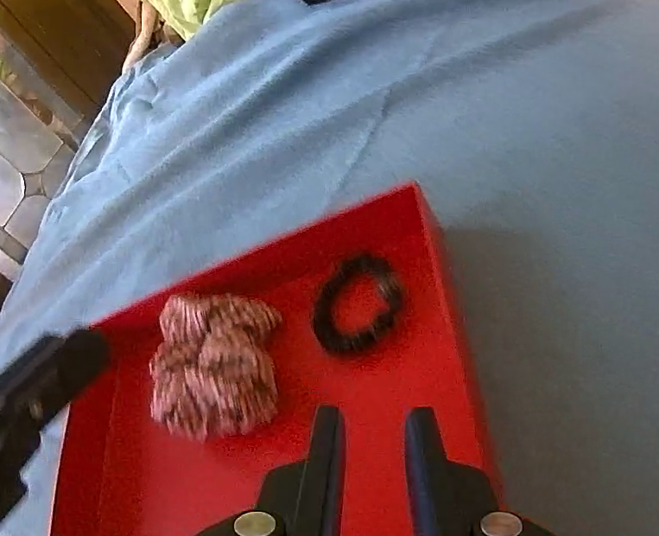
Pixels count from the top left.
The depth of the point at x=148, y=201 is 454 mm.
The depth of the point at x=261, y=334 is 280 mm.
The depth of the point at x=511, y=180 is 278 mm.
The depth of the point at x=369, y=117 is 376 mm.
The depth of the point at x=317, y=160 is 380 mm.
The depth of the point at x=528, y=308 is 228 mm.
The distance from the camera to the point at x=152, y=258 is 397 mm.
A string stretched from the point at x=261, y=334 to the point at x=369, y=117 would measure 186 mm.
